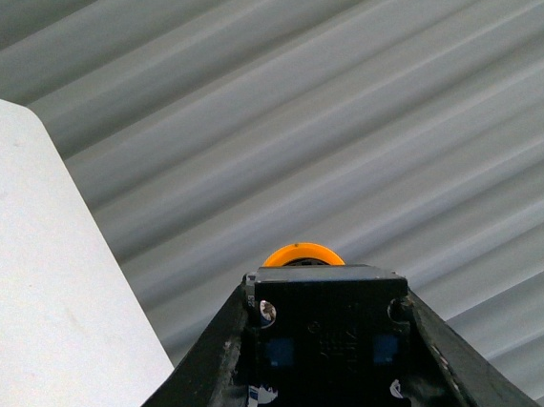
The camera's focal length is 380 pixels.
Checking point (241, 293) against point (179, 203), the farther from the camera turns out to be point (179, 203).
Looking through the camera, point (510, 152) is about 0.870m away.
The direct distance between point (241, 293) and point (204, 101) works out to 0.811m.
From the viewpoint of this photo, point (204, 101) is 0.849m away.
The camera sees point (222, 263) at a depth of 0.863m.
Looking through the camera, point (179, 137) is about 0.853m away.
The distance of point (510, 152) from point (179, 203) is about 0.768m.
